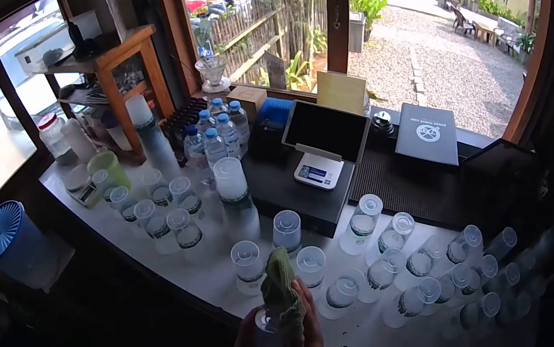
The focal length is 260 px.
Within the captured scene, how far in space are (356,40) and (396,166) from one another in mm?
3859

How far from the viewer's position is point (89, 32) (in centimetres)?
81.5

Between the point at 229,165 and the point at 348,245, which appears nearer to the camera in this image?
the point at 229,165

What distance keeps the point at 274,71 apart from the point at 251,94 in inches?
10.53

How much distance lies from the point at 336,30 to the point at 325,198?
539 millimetres

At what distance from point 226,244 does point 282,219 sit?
0.710ft

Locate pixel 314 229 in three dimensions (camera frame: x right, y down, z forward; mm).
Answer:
(101, 147, 676)

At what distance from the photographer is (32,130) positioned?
0.870m

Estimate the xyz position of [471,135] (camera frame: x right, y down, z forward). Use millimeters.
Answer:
(830, -126, 861)

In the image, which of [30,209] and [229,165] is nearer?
[229,165]

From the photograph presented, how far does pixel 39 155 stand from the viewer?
0.916 metres

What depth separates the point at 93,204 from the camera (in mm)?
779

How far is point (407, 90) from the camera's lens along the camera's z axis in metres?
3.168

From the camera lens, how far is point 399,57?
3892 millimetres

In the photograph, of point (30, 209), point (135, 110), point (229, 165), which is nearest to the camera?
point (229, 165)

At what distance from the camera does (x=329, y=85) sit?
768 millimetres

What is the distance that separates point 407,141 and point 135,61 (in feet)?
3.476

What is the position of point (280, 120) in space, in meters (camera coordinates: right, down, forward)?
(0.011, -0.160, 0.787)

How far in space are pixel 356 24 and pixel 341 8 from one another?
365.3cm

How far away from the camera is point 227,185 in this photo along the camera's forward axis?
1.736 ft

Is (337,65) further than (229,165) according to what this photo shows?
Yes

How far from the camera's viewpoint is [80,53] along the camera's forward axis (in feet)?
2.145

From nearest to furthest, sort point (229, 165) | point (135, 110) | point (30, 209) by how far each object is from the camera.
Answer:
point (229, 165) → point (135, 110) → point (30, 209)
